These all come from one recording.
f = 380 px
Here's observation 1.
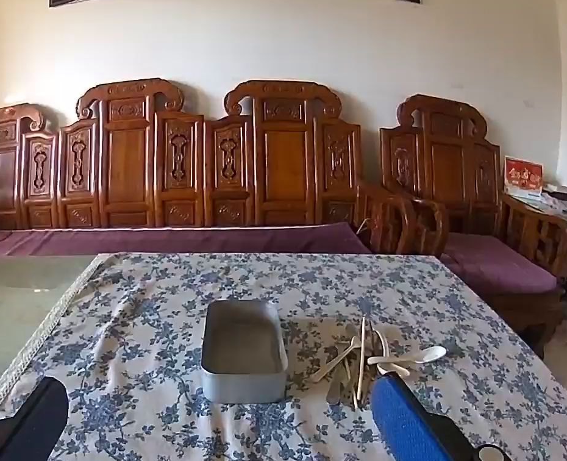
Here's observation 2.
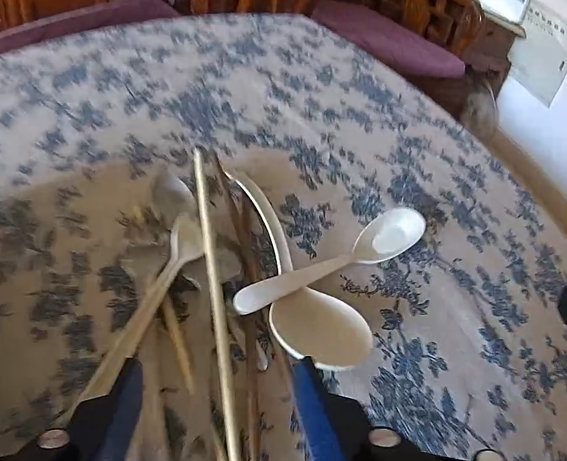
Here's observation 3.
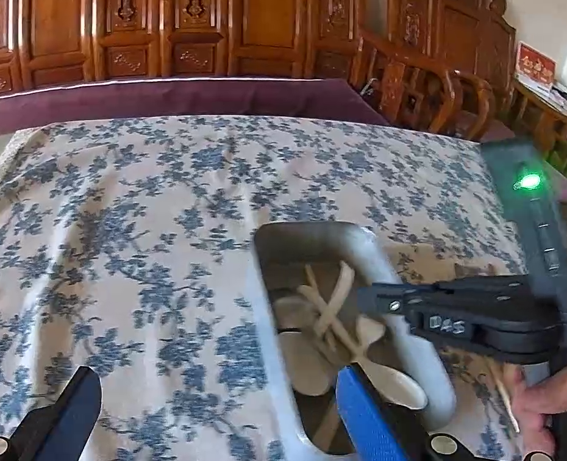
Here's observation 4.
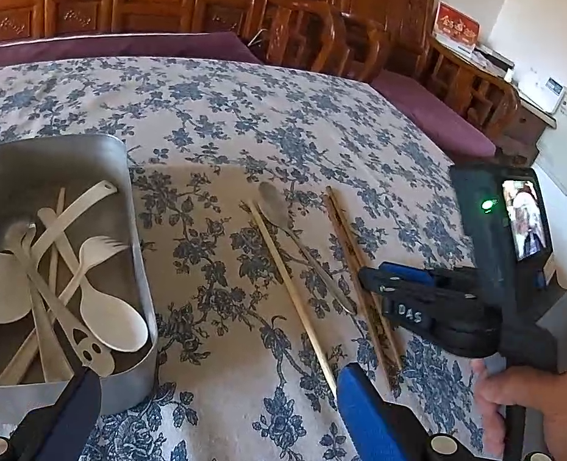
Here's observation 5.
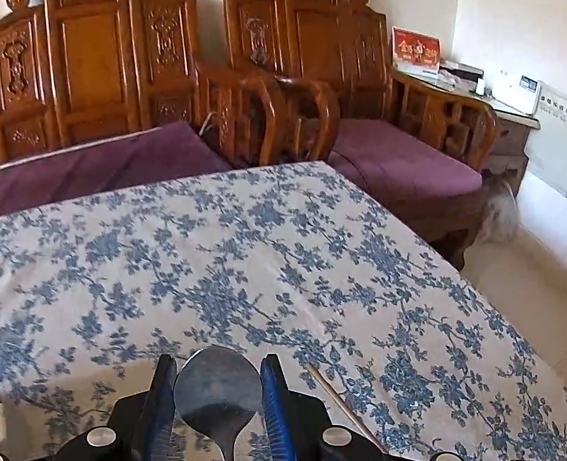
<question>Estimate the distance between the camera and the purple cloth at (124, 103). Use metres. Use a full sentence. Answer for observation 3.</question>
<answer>Along the camera's viewing axis, the purple cloth at (124, 103) is 0.92 m out.</answer>
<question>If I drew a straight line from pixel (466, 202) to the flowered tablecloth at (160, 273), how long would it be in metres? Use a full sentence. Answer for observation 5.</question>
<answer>Between pixel (466, 202) and the flowered tablecloth at (160, 273), the distance is 1.00 m.</answer>
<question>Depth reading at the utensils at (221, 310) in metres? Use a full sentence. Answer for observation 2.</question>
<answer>The utensils at (221, 310) have a depth from the camera of 0.19 m.</answer>
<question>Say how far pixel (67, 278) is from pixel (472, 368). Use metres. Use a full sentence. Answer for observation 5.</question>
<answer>The vector from pixel (67, 278) to pixel (472, 368) has a length of 0.47 m.</answer>
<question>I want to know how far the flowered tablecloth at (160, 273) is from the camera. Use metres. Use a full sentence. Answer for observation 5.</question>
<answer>The camera is separated from the flowered tablecloth at (160, 273) by 0.41 m.</answer>
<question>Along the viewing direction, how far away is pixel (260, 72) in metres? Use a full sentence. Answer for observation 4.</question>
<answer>The distance between the lens and pixel (260, 72) is 0.63 m.</answer>
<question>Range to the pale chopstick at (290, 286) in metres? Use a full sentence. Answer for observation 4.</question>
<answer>The camera sees the pale chopstick at (290, 286) at a depth of 0.28 m.</answer>
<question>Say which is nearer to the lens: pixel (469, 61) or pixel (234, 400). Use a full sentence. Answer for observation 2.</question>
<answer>Comparing pixel (469, 61) with pixel (234, 400), the nearer to the camera is pixel (234, 400).</answer>
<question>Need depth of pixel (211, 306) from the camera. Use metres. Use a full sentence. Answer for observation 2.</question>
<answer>Seen from the camera, pixel (211, 306) lies at a depth of 0.21 m.</answer>
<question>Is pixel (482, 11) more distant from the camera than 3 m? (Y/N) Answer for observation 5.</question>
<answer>N</answer>
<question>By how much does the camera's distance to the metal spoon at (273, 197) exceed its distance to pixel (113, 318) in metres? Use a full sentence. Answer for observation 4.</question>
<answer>Subtracting the depth of pixel (113, 318) from that of the metal spoon at (273, 197) gives 0.16 m.</answer>
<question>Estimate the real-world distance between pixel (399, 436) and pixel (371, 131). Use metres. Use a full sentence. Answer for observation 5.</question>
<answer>A string stretched from pixel (399, 436) to pixel (371, 131) would measure 1.15 m.</answer>
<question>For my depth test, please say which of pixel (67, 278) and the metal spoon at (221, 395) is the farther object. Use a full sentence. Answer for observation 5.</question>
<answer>In terms of distance to the camera, between pixel (67, 278) and the metal spoon at (221, 395) the larger belongs to pixel (67, 278).</answer>
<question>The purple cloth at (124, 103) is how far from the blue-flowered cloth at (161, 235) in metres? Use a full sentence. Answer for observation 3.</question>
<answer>The blue-flowered cloth at (161, 235) and the purple cloth at (124, 103) sit about 0.71 m from each other.</answer>
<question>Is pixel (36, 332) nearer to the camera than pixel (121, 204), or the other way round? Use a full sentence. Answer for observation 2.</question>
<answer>Depth-wise, of pixel (121, 204) and pixel (36, 332), the nearer is pixel (36, 332).</answer>
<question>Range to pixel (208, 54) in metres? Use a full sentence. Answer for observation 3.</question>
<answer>In camera coordinates, pixel (208, 54) has a depth of 1.14 m.</answer>
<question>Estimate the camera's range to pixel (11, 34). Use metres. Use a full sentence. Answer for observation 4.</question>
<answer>As far as I can tell, pixel (11, 34) is 0.85 m from the camera.</answer>
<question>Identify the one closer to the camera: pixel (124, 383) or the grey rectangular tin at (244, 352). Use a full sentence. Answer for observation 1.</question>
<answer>Between pixel (124, 383) and the grey rectangular tin at (244, 352), the one closer to the camera is pixel (124, 383).</answer>
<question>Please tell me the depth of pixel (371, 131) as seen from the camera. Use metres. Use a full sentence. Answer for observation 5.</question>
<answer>Pixel (371, 131) has a depth from the camera of 1.27 m.</answer>
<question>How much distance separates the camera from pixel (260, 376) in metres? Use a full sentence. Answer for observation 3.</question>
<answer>Pixel (260, 376) appears at a camera distance of 0.28 m.</answer>
